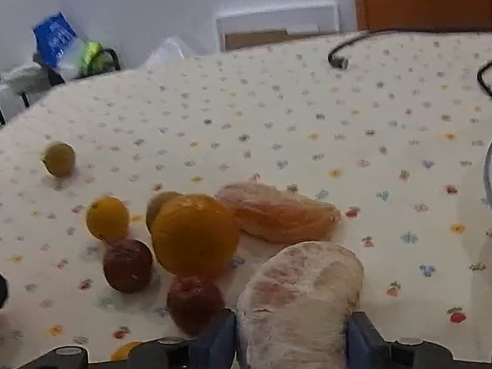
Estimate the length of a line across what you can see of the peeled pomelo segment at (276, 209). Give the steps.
Real size ≈ 2.6 cm
Opposite edges: (268, 241), (282, 191)
Size in pixels = √((282 − 268)² + (241 − 191)²) = 52 px
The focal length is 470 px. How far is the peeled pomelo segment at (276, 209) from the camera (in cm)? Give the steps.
Depth = focal length × real size ÷ size in pixels = 470 × 2.6 ÷ 52 = 23.5 cm
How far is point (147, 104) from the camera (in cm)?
41.7
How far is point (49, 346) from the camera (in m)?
0.19
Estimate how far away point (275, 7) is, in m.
1.61
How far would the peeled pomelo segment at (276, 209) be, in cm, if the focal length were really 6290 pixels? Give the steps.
Depth = focal length × real size ÷ size in pixels = 6290 × 2.6 ÷ 52 = 314.5 cm
